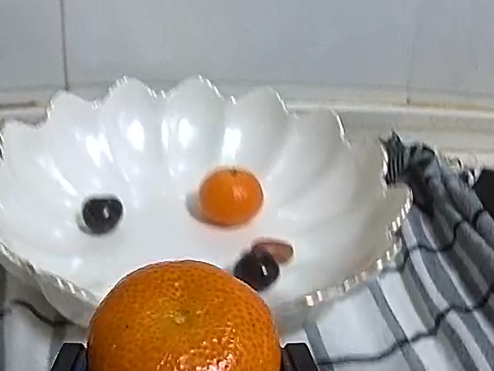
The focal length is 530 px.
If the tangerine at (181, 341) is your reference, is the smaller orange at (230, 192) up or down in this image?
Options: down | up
up
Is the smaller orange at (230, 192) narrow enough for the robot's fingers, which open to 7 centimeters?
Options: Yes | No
Yes
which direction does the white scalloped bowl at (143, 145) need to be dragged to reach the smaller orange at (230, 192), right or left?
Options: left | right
right
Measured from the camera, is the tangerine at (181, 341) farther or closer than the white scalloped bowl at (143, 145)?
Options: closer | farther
closer
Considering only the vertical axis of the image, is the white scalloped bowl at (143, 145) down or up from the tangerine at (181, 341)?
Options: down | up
up
